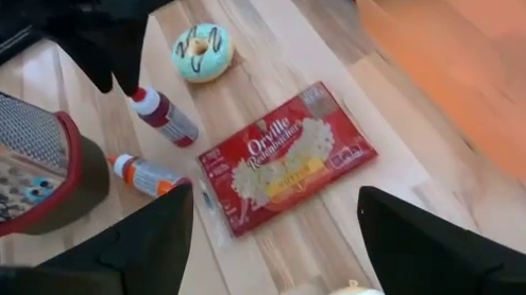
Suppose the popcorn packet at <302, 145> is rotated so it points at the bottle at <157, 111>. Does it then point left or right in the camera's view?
left

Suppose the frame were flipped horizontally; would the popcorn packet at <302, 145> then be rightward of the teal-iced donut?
no

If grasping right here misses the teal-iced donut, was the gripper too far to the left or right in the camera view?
right

